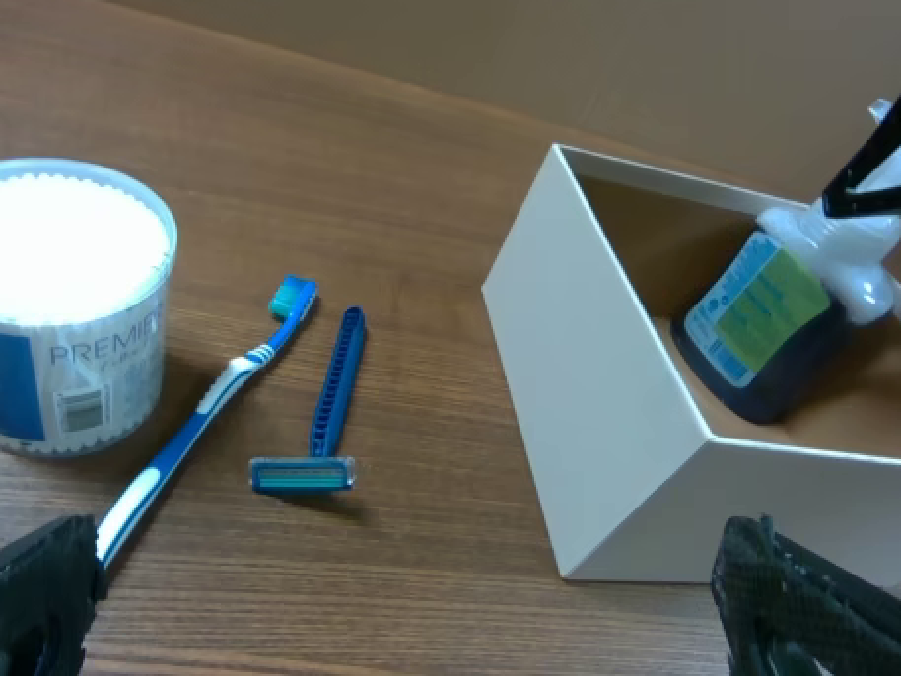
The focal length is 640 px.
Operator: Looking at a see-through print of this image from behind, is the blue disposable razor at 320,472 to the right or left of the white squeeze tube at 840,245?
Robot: right
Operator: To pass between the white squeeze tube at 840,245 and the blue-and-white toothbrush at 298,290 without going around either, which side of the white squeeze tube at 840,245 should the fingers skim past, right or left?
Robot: left
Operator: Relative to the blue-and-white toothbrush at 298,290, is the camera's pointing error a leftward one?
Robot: no
